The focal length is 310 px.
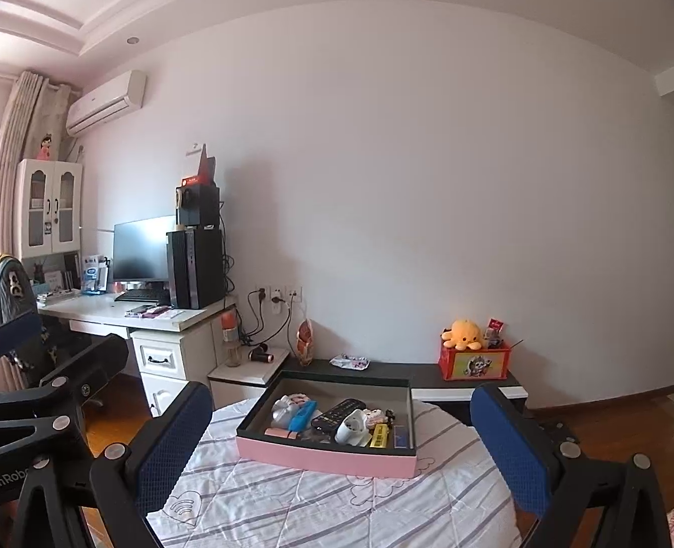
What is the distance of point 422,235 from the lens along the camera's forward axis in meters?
1.501

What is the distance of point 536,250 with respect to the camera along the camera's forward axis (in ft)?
4.658

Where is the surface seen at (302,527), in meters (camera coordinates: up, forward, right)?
(-0.316, 0.291, -0.044)

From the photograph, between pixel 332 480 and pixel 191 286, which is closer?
pixel 332 480

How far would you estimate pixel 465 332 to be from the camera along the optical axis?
1323mm

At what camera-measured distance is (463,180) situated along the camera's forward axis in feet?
4.745

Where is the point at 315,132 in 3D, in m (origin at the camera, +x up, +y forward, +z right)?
(0.753, 1.522, -0.112)

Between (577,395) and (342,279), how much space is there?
5.607 feet

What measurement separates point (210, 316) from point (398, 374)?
0.956 m

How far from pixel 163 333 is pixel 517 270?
1742 millimetres

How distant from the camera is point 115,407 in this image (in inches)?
61.19

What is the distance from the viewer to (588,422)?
130.8cm

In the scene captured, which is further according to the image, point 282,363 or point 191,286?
point 282,363

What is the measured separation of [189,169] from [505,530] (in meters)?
1.691

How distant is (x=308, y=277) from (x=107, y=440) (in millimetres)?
1536

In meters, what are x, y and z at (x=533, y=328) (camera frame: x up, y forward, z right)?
(-0.286, 1.459, 1.096)

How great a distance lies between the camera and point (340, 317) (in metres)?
1.598

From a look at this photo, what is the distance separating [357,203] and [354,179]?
126mm

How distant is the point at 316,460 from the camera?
406 millimetres

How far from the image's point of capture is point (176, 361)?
3.747ft

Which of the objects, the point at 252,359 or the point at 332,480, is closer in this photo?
the point at 332,480
